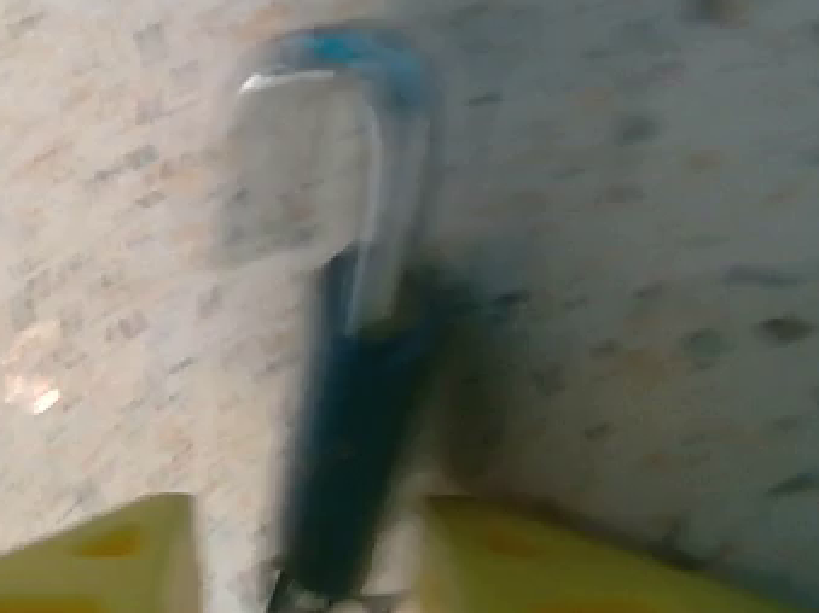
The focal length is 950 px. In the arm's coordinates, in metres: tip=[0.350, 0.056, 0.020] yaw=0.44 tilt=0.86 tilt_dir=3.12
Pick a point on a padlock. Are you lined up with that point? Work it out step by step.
Padlock: at (358, 401)
Where the gripper would land, going straight down: (312, 544)
Error right in the image ≈ 0.005 m
Error up in the image ≈ 0.014 m
Image right, in the arm's axes = (cos(yaw), sin(yaw)) = (cos(0.44), sin(0.44)) = (0.905, 0.426)
Image up, in the arm's axes = (-sin(yaw), cos(yaw)) = (-0.426, 0.905)
Move = error right × image right + error up × image up = 0.005 × (0.905, 0.426) + 0.014 × (-0.426, 0.905) = (-0.001, 0.015) m
Target = tip + move = (0.350, 0.056) + (-0.001, 0.015) = (0.349, 0.071) m
Distance to move = √((-0.001)² + 0.015²) = 0.015 m
Lined up (within 0.02 m)? 0.015 < 0.02, so yes
